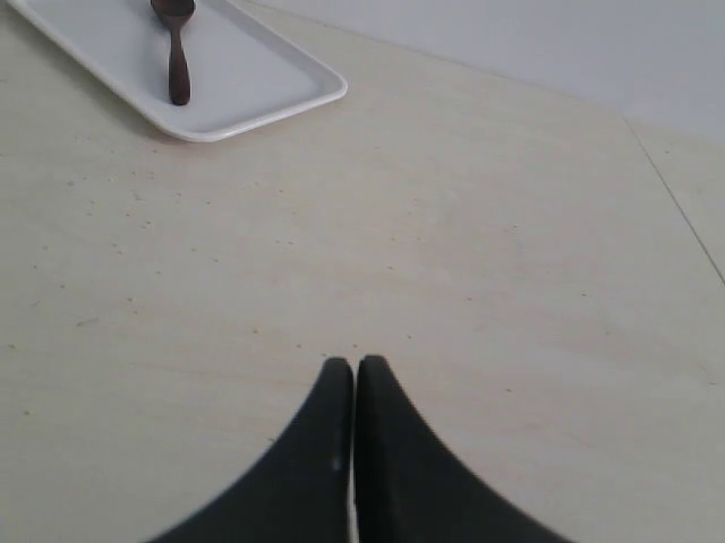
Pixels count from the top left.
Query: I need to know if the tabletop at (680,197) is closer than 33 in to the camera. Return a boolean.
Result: true
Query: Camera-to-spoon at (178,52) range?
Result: ~18.0 in
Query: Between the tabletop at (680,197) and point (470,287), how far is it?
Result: ~12.4 in
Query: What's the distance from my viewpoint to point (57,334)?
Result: ~10.6 in
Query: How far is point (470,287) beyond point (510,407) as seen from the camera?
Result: ~2.5 in
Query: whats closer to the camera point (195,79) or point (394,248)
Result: point (394,248)
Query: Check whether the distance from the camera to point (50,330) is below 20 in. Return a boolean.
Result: true
